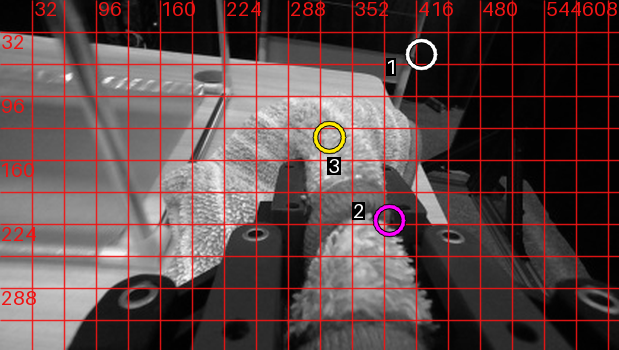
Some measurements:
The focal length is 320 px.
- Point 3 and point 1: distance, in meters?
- Roughly 2.030 m.
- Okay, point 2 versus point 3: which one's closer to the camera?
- Should be point 2.
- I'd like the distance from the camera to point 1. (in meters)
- The depth is 1.886 m.
